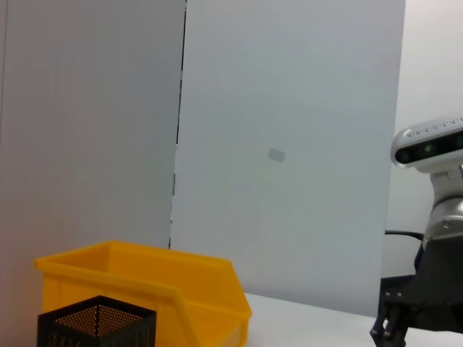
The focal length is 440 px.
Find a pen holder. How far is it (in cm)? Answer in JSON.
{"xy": [97, 324], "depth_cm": 42.5}
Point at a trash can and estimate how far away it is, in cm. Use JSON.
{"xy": [145, 282], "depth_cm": 44.4}
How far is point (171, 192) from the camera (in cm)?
86.1
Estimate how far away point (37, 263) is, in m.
0.489
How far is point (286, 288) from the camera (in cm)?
82.5
